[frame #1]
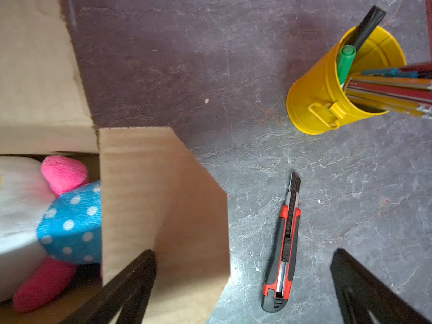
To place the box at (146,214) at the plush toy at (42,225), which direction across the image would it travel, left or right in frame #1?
Left
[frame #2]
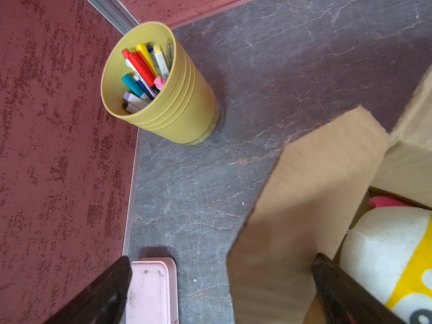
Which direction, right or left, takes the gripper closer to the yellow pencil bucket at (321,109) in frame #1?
Right
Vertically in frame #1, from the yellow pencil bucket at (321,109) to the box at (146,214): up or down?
Down
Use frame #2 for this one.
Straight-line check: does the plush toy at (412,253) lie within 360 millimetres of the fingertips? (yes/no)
Yes
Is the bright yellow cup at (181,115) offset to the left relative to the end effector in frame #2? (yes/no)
Yes
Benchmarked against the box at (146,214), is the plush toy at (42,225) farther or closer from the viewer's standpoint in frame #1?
Farther
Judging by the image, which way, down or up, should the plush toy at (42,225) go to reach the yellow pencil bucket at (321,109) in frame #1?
Up
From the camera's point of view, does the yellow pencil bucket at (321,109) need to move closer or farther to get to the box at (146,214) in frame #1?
Closer
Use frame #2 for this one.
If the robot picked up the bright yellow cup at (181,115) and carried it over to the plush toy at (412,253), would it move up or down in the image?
Down
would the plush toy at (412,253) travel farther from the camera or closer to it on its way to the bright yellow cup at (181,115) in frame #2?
Farther
